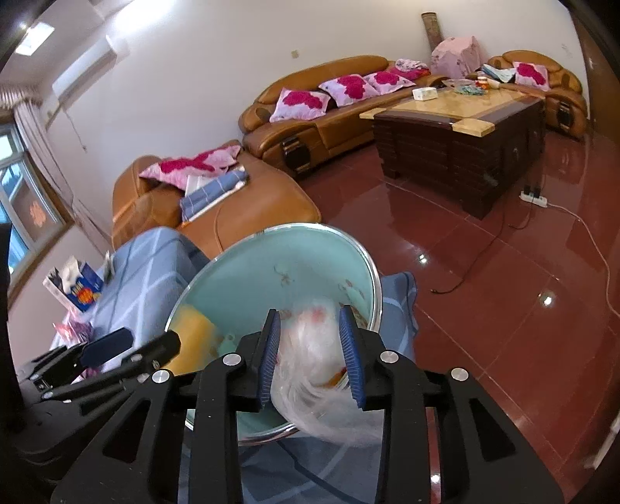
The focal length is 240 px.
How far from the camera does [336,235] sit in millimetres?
221

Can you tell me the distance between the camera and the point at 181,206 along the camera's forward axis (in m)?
1.117

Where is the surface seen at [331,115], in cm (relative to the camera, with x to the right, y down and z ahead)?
(20.1, -114.6, 173.3)

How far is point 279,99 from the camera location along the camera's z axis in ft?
6.294

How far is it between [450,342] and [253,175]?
1.139 meters

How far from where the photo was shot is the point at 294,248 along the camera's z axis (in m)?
0.279

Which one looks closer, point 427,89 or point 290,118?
point 427,89

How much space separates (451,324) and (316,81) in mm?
2449

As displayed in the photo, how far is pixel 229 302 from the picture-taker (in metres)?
0.293

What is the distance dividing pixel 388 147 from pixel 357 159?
58.2cm

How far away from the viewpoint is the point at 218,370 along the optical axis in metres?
0.068

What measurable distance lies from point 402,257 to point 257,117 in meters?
1.888

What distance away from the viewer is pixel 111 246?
1.987 metres

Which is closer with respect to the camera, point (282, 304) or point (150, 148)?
point (282, 304)

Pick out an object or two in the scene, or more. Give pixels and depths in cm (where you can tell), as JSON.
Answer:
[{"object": "teal bin", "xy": [271, 248], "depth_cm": 28.5}, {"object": "blurred white plastic bag", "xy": [310, 349]}]

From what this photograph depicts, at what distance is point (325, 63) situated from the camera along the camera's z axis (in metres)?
2.076

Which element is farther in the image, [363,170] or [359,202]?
[363,170]

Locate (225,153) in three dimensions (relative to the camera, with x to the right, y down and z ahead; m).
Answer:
(-0.647, -0.801, 1.711)
